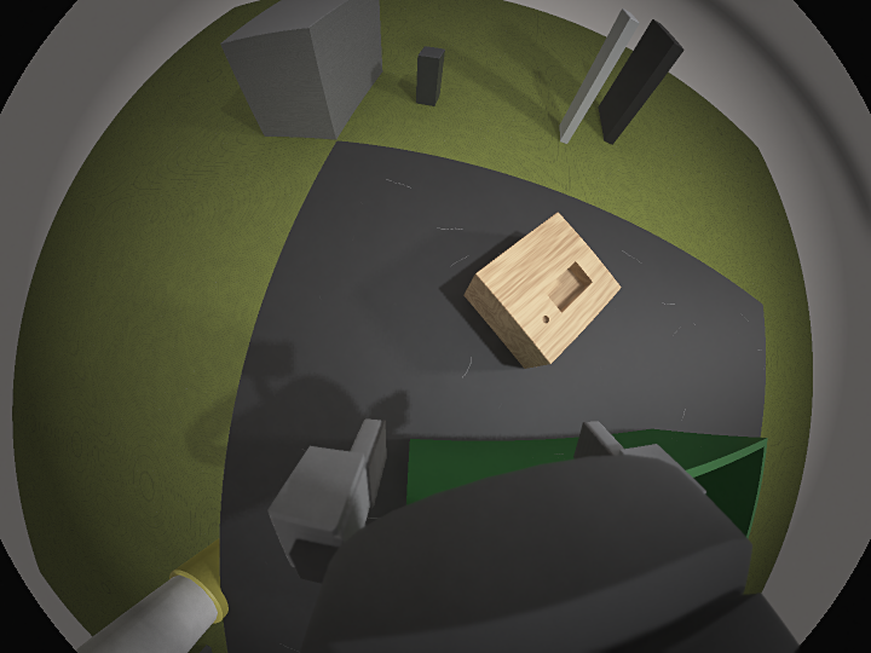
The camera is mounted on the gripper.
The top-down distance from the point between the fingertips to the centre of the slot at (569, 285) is 5.9 inches.
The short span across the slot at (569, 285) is 1.0 inches.
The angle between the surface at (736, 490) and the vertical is 0°.
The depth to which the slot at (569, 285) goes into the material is 0.6 inches.
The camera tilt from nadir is 12°.
